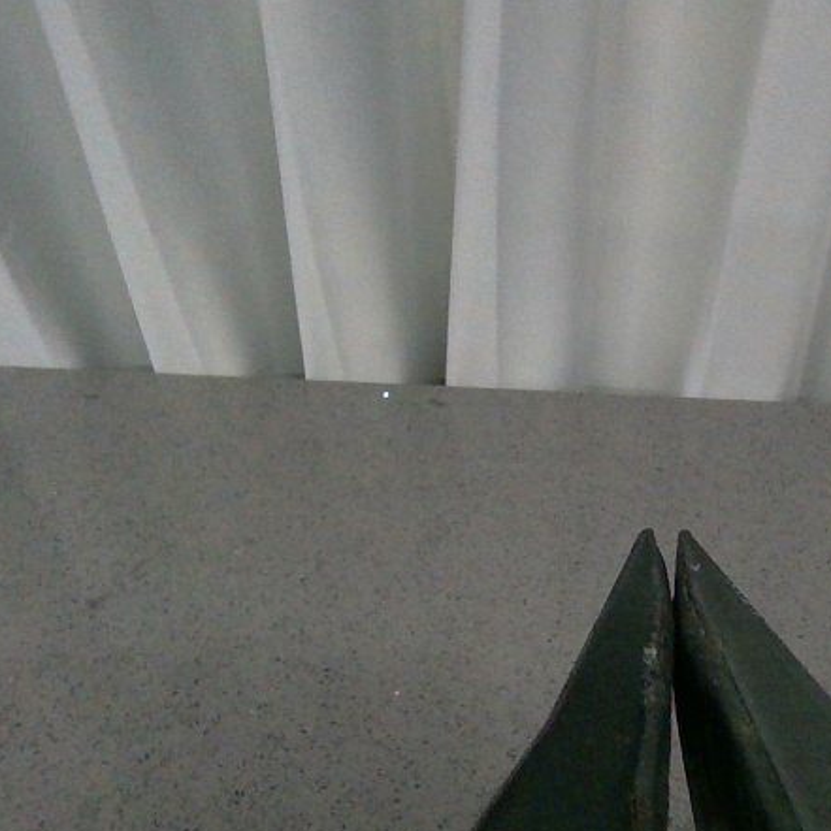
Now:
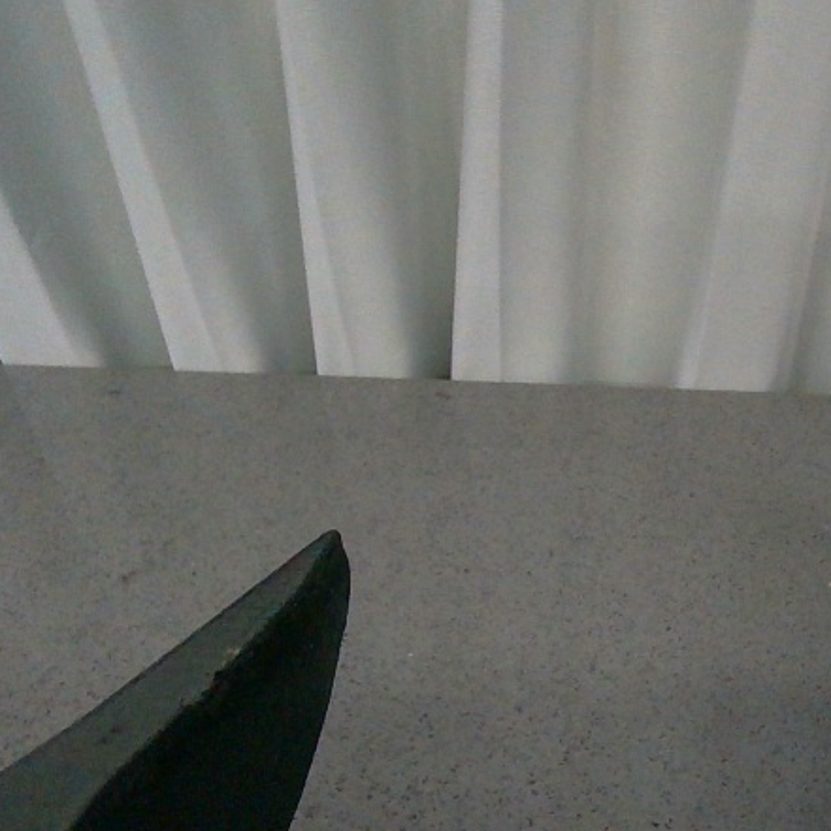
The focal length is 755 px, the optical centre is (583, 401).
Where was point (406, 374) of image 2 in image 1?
[398, 378]
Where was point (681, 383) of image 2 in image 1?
[687, 391]
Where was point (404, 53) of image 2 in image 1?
[395, 41]
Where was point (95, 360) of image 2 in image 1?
[71, 362]
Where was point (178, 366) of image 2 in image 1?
[158, 368]
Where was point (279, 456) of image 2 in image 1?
[263, 468]
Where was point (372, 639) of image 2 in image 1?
[356, 675]
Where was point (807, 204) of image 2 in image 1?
[823, 205]
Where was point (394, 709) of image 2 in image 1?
[378, 755]
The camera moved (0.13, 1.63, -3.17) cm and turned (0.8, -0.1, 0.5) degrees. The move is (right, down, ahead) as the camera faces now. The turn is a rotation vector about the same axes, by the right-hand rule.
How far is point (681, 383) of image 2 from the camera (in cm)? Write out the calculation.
Same point in image 1: (687, 391)
Lens distortion: small
Corrected for the turn = (687, 391) rotated by (-0.8, 0.1, -0.5) degrees = (688, 401)
Shift in y = 401 - 383 = 18 px
Pixels from centre = 401 - 401 = 0 px
Depth = (focal length * move down - pixels from centre * move ahead) / shift = (755 * 1.63 - 0 * (-3.17)) / 18 = (1230.65 - 0) / 18 = 1230.65 / 18 = 68.4 cm
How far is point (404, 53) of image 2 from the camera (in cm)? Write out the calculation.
Same point in image 1: (395, 41)
Lens distortion: small
Corrected for the turn = (395, 41) rotated by (-0.8, 0.1, -0.5) degrees = (395, 56)
Shift in x = 395 - 404 = -9 px, too small to triangulate
Depth ≈ 55.0 cm
